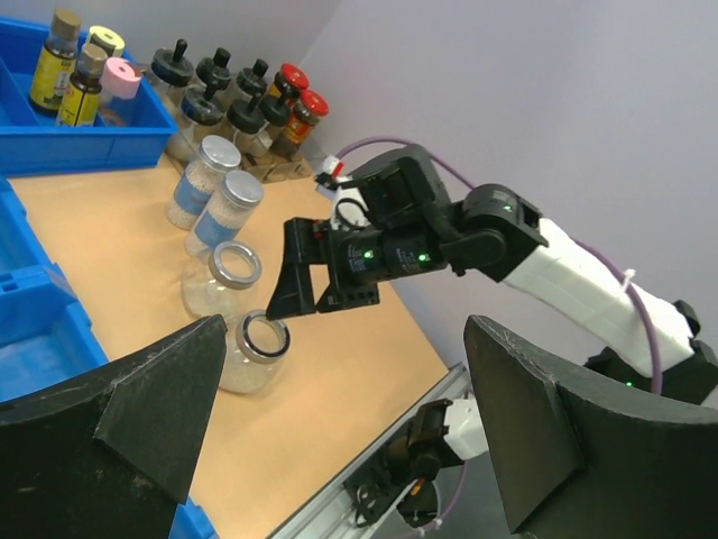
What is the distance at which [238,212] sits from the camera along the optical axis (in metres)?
0.583

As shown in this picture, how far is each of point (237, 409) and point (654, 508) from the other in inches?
22.13

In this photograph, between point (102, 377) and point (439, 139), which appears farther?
point (439, 139)

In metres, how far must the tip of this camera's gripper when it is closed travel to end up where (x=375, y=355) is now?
0.637

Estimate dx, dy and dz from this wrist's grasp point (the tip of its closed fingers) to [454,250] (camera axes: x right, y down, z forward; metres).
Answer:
(0.086, -0.037, 0.227)

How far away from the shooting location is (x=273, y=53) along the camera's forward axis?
0.889 metres

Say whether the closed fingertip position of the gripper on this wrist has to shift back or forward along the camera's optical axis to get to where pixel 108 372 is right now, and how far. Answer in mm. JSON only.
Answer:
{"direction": "back", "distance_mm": 55}

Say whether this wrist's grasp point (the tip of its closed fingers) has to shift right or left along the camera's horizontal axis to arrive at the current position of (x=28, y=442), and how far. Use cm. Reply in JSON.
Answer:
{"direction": "left", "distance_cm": 4.2}

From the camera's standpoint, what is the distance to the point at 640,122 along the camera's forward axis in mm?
624

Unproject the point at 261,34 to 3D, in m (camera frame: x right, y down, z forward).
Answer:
(-0.191, -0.460, 0.831)

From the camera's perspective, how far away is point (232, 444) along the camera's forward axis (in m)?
0.538

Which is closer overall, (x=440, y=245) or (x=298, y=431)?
(x=440, y=245)

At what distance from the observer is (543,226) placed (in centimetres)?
39.2

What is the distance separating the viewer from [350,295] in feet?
1.531

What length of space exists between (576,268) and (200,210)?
0.498 metres

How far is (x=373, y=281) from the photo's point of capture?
456mm

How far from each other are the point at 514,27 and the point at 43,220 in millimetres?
735

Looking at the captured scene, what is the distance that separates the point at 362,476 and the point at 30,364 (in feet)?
1.397

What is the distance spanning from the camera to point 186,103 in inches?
26.32

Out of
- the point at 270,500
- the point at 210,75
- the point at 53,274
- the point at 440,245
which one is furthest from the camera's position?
the point at 210,75

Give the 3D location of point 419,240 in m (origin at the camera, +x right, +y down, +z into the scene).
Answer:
(0.052, -0.032, 0.402)

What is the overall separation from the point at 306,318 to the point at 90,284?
12.29 inches

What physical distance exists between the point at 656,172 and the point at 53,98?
0.852 m

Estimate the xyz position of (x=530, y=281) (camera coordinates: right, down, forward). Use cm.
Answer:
(14.8, 0.5, 38.6)

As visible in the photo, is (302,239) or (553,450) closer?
(553,450)

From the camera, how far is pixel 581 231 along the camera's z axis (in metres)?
0.702

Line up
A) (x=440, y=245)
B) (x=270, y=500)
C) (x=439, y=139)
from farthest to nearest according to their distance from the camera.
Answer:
(x=439, y=139), (x=270, y=500), (x=440, y=245)
